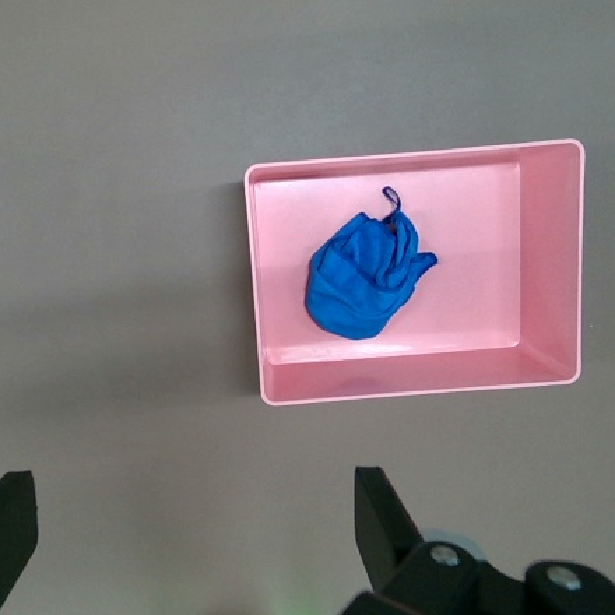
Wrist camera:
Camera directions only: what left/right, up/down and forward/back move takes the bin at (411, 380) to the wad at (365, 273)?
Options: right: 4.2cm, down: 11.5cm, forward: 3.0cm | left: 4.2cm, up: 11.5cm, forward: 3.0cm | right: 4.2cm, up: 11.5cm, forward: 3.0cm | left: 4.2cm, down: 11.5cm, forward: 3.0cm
left: 4.2cm, up: 11.5cm, forward: 3.0cm
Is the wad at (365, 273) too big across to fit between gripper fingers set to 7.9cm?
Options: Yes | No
Yes
